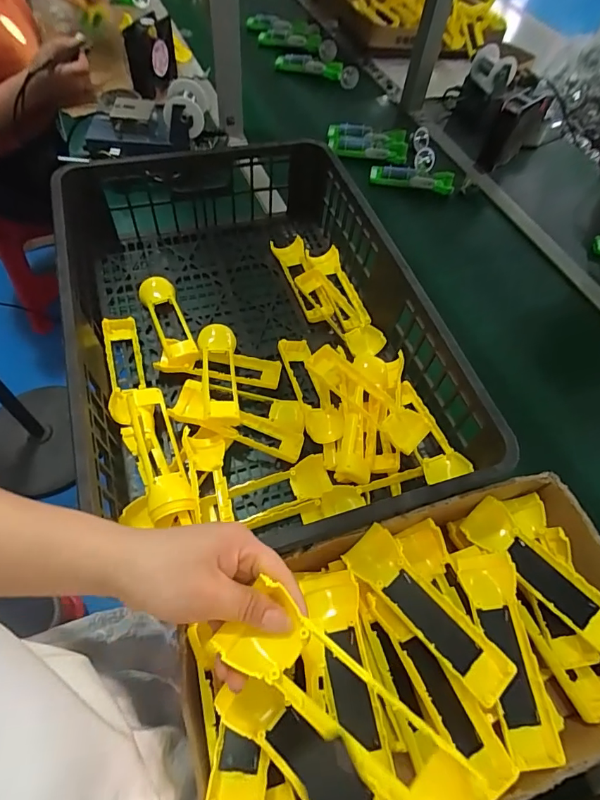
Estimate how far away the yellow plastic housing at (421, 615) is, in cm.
40.3
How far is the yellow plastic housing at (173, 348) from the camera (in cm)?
62.8
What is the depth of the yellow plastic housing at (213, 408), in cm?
57.7
